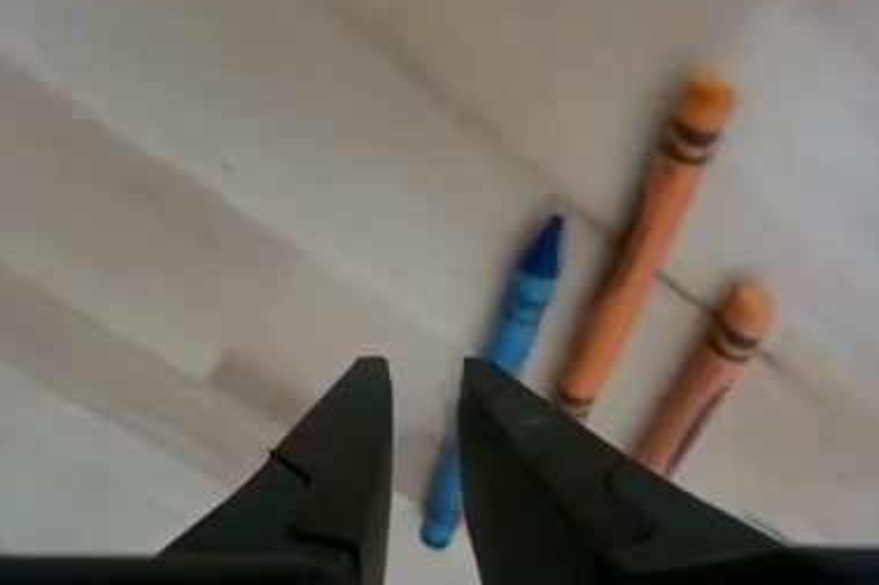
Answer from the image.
Q1. If you had to nudge the orange crayon at pixel (705, 110) into the gripper's reach, which direction, right or left, in the camera frame would you nudge it?
A1. Left

Q2. Which side edge of the image does the blue crayon at pixel (535, 280) fail to be nearer to than the orange crayon at pixel (705, 110), right or left?
A2. Right

Q3. If you scatter-plot the objects' pixel coordinates on matplotlib's default y-up axes without inverting them, which of the blue crayon at pixel (535, 280) or the orange crayon at pixel (705, 110) is plotted lower?
A3. The orange crayon

